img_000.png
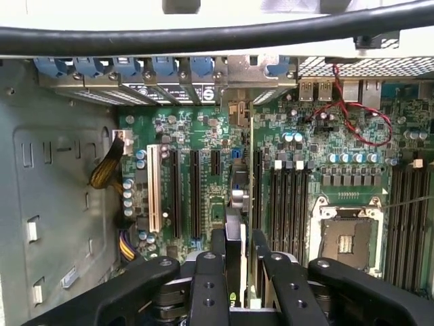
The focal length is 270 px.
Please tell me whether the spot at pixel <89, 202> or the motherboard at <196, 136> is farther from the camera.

The motherboard at <196, 136>

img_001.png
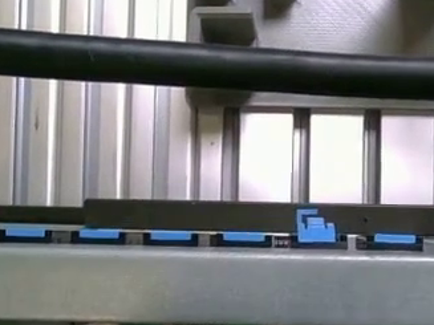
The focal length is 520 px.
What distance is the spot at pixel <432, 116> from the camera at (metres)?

0.285 metres

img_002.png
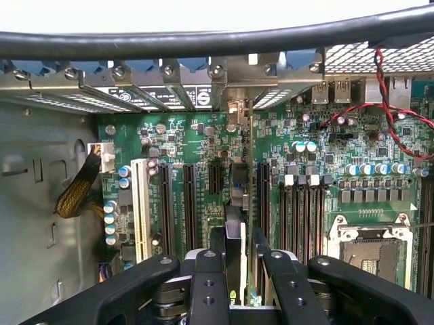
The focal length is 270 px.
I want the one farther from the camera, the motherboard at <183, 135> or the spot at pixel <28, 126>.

The motherboard at <183, 135>

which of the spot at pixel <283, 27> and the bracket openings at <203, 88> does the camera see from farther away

The bracket openings at <203, 88>

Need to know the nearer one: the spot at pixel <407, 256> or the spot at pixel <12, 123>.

The spot at pixel <12, 123>

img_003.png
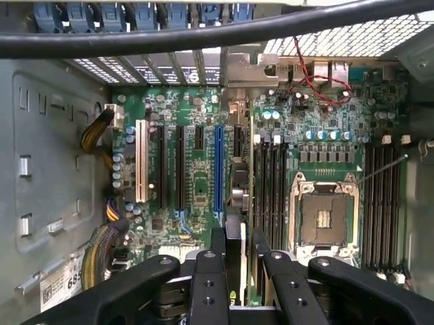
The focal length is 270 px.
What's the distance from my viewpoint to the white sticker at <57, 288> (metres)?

0.205 metres

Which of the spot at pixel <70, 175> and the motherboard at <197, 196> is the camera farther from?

The motherboard at <197, 196>

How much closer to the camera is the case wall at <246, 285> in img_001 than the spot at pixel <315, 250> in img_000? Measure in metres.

0.160 metres

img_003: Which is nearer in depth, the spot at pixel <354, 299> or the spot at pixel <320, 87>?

The spot at pixel <354, 299>

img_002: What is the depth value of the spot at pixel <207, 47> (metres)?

0.073 metres

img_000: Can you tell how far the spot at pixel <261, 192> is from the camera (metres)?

0.266 metres

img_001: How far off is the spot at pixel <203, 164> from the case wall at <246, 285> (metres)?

0.182 metres

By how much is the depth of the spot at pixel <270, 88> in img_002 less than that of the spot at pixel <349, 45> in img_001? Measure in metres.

0.165 metres

